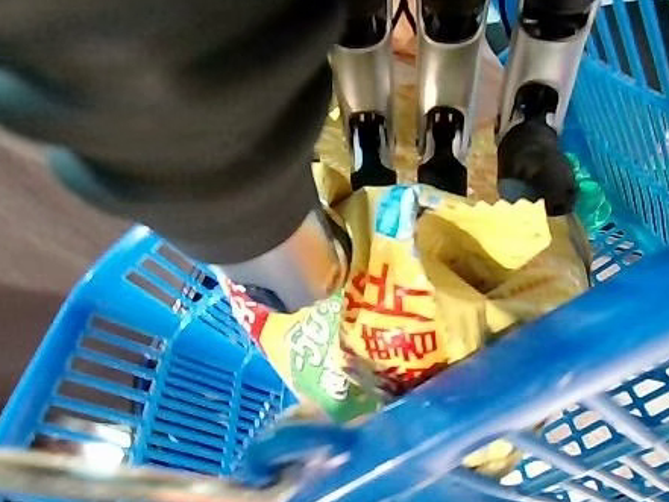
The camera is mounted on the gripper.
The depth of the surface at (546, 334) is 8 cm.
Measured from the camera, the surface at (493, 331) is 11 cm away.
From the viewpoint of this photo, the surface at (302, 408) is 12 cm away.
